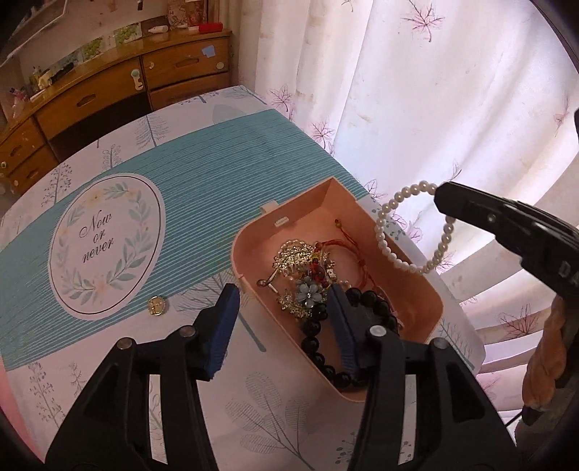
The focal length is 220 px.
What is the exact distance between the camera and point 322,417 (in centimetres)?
14.3

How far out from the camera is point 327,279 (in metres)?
0.188

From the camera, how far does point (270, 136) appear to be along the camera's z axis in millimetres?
318

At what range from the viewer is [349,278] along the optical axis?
0.706 ft

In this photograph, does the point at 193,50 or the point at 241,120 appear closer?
the point at 241,120

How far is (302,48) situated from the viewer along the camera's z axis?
0.364 meters

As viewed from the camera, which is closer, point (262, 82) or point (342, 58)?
point (342, 58)

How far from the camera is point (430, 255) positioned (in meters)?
0.318

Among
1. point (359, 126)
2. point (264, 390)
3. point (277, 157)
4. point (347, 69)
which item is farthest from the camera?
point (347, 69)

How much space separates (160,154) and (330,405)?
0.375 meters

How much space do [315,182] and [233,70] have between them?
75.5 cm

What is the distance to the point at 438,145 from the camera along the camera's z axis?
0.267m

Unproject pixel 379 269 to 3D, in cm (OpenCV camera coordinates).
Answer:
(9.9, 4.3, 21.4)

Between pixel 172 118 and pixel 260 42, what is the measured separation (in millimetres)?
359

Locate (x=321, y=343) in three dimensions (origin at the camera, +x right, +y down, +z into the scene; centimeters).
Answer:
(3.4, 10.4, 17.8)

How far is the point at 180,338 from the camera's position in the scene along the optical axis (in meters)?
0.070

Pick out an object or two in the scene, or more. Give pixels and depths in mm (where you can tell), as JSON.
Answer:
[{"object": "red cord bracelet", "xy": [348, 245]}, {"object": "pearl bracelet", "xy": [409, 232]}, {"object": "blue flower clip", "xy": [309, 292], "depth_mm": 179}, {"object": "peach jewelry box", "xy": [416, 286], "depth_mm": 185}, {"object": "small gold ring", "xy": [157, 305]}, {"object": "white leaf-print curtain", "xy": [416, 91], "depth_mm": 234}]

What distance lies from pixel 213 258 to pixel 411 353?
0.625ft
